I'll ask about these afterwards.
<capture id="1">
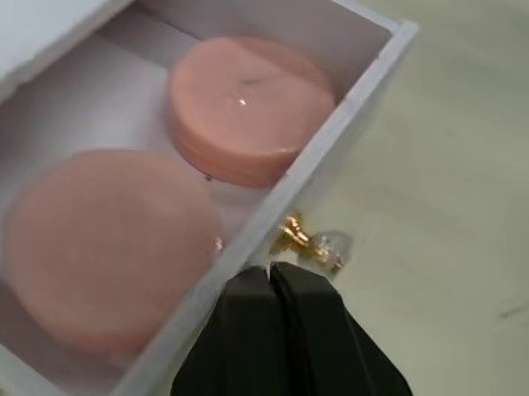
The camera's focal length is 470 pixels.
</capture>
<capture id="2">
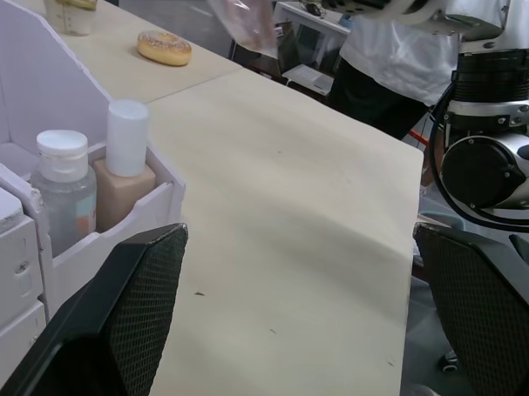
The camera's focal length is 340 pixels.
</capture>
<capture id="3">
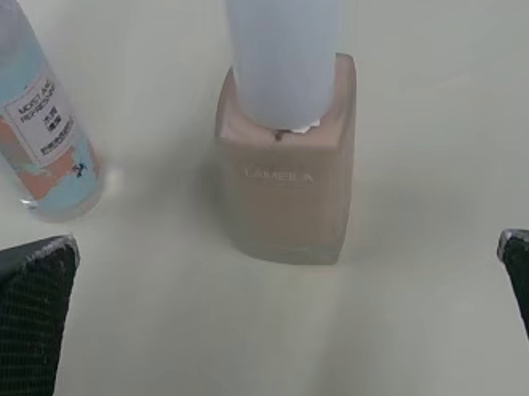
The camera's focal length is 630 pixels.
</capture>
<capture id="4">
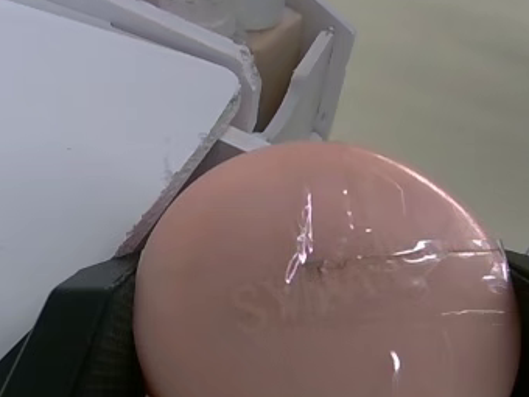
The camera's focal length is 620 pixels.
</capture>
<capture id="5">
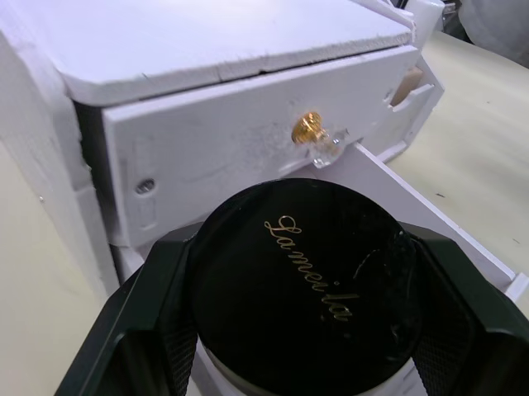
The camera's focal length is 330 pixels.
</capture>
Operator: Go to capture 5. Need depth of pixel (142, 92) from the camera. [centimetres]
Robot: The camera is separated from pixel (142, 92) by 7.2 cm.
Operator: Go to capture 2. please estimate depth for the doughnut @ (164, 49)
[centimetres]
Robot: The distance between the camera and the doughnut @ (164, 49) comes out to 56.8 cm.
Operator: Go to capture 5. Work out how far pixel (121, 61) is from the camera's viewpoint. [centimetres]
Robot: In camera coordinates, pixel (121, 61) has a depth of 7.8 cm.
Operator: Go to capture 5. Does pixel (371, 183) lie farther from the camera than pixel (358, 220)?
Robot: Yes.
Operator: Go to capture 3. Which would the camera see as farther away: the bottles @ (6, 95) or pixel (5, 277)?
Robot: Comparing the bottles @ (6, 95) with pixel (5, 277), the object at greater depth is the bottles @ (6, 95).
